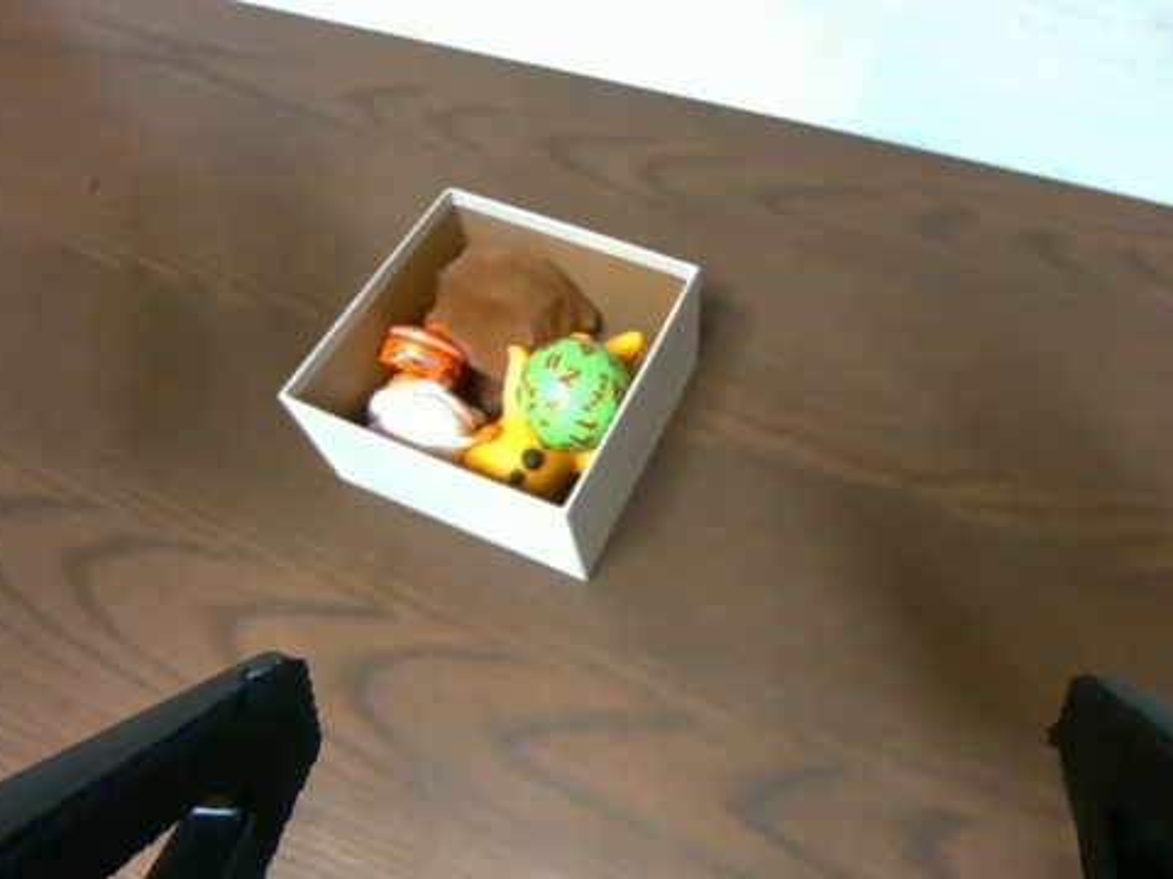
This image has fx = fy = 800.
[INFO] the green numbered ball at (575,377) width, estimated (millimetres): 52
